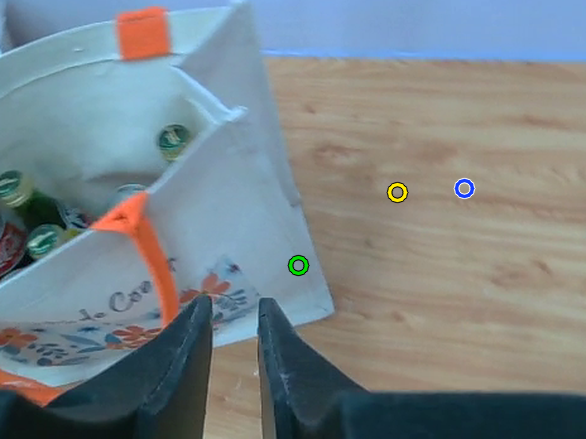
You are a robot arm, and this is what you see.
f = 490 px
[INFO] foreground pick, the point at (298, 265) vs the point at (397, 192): the point at (298, 265)
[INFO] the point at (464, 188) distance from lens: 523 mm
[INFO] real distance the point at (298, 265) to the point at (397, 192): 178 mm
